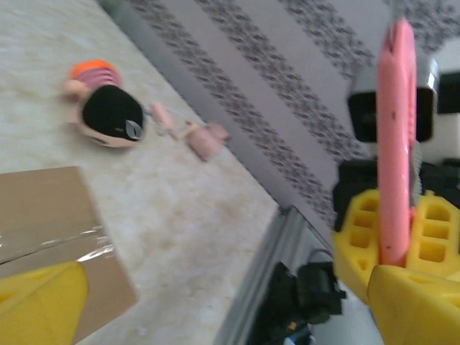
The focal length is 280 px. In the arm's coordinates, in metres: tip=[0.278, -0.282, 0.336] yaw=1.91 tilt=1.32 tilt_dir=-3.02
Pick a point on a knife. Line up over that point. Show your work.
Knife: at (396, 144)
Going straight down, the gripper lands: below the image
Offset right in the image: about 0.036 m
Offset up in the image: about 0.043 m
Image right, in the arm's axes = (cos(yaw), sin(yaw)) = (cos(1.91), sin(1.91)) = (-0.333, 0.943)
Image up, in the arm's axes = (-sin(yaw), cos(yaw)) = (-0.943, -0.333)
Move = offset right * image right + offset up * image up = 0.036 * (-0.333, 0.943) + 0.043 * (-0.943, -0.333) = (-0.053, 0.020) m
Target = tip + move = (0.278, -0.282) + (-0.053, 0.020) = (0.225, -0.262) m
Length of the move = sqrt((-0.053)^2 + 0.020^2) = 0.057 m
Already lined up (within 0.02 m)? 0.057 >= 0.02, so no
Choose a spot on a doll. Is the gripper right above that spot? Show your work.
Doll: at (108, 115)
Going straight down, the gripper lands: below the image
Offset right in the image: about -0.047 m
Offset up in the image: about 0.325 m
Image right, in the arm's axes = (cos(yaw), sin(yaw)) = (cos(1.91), sin(1.91)) = (-0.333, 0.943)
Image up, in the arm's axes = (-sin(yaw), cos(yaw)) = (-0.943, -0.333)
Move = offset right * image right + offset up * image up = -0.047 * (-0.333, 0.943) + 0.325 * (-0.943, -0.333) = (-0.291, -0.153) m
Target = tip + move = (0.278, -0.282) + (-0.291, -0.153) = (-0.013, -0.435) m
Length of the move = sqrt((-0.291)^2 + (-0.153)^2) = 0.329 m
Lined up (within 0.02 m)? 0.329 >= 0.02, so no
